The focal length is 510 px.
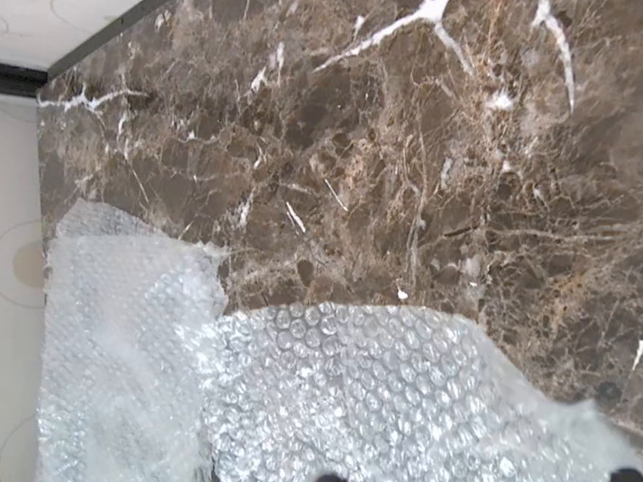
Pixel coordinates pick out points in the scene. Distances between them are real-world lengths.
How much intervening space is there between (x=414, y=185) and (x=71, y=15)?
48.6cm

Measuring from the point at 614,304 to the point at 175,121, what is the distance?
393mm

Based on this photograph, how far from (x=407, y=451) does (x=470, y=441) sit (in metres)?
0.046

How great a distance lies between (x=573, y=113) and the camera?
20.7 centimetres

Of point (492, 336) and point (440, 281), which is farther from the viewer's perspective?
point (440, 281)

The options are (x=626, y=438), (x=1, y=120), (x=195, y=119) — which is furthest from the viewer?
(x=1, y=120)

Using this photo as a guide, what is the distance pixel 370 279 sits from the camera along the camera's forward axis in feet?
1.023

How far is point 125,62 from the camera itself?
0.548 meters

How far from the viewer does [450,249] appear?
0.265 metres

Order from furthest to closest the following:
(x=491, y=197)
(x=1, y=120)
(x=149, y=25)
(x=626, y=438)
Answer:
(x=1, y=120)
(x=149, y=25)
(x=491, y=197)
(x=626, y=438)

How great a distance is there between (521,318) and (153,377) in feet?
1.167

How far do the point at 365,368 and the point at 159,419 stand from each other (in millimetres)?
248

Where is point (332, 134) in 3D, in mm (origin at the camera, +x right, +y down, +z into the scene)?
(10, -64, 332)

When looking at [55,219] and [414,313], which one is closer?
[414,313]

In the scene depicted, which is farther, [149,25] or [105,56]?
[105,56]

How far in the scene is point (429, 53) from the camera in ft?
0.885

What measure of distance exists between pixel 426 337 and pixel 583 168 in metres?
0.124

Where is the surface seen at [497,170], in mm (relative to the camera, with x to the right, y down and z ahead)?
(87, -33, 239)

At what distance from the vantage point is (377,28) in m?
0.299

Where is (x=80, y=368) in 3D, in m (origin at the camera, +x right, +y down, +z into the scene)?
(-0.225, 0.117, 0.613)

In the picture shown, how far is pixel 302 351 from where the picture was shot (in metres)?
0.363

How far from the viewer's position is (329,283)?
1.120 ft

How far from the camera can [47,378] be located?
2.115 ft
